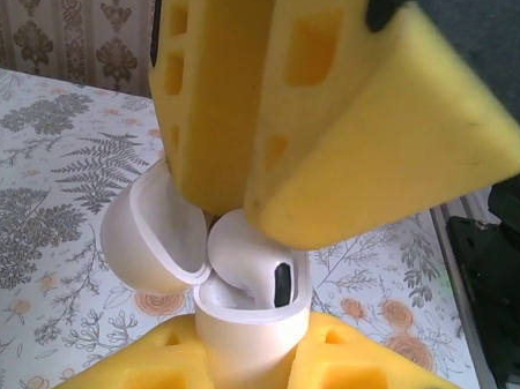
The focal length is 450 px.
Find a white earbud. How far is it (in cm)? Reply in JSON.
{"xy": [254, 263], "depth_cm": 8.0}
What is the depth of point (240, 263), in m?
0.081
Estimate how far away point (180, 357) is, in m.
0.072
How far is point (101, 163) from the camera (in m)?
0.510
